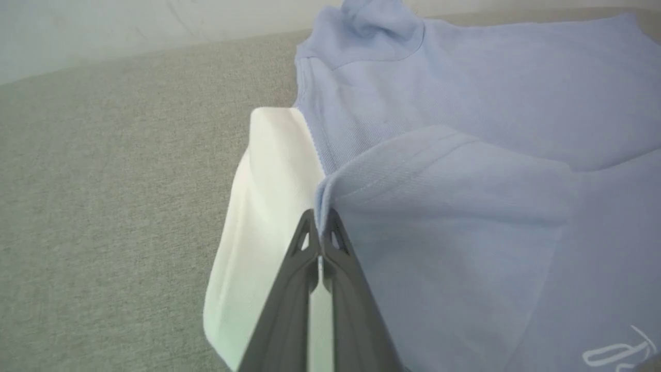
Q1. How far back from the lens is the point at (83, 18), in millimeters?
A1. about 333 millimeters

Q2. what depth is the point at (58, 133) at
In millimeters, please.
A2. about 197 millimeters

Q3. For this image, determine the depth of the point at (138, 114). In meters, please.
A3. about 0.205 meters

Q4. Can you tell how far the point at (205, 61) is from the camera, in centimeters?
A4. about 24.2 centimeters

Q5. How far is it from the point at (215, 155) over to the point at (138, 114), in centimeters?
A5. about 8.7 centimeters

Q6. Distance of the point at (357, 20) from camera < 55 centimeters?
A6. yes

